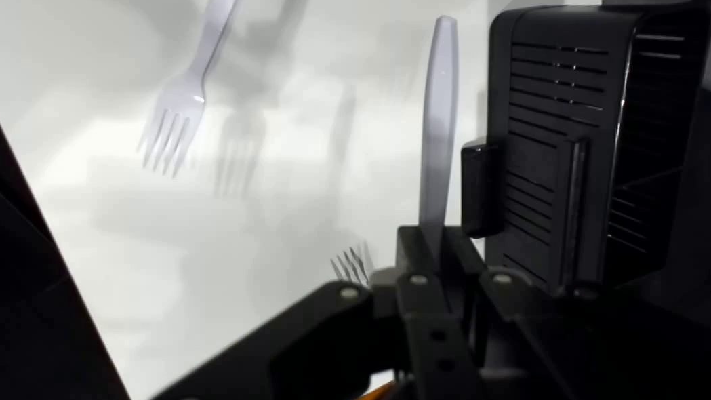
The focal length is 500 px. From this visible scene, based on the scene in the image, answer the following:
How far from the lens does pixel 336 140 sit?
332 mm

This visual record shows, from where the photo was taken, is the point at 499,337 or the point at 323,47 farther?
the point at 323,47

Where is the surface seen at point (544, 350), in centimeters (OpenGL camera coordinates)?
(3.5, -2.8, -9.4)

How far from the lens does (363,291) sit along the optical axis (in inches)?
4.81

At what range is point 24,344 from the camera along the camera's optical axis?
1.027 m

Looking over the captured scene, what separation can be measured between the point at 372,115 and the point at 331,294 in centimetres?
23.3

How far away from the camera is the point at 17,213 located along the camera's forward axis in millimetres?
949

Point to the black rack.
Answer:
[531,150]

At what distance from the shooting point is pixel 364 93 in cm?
33.0

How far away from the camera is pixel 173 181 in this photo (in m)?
0.298

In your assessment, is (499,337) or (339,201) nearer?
(499,337)

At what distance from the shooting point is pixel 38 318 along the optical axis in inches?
40.28

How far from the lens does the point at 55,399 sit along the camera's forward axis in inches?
42.83

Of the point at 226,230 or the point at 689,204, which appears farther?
the point at 689,204

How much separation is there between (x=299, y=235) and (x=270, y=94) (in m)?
0.099

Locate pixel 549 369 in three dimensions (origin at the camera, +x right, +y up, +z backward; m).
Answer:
(0.034, -0.030, -0.089)

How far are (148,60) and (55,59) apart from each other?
0.148 feet

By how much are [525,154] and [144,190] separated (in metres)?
0.244

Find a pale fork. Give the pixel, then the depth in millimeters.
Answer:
(190, 89), 286 millimeters

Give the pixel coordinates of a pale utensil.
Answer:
(439, 123)
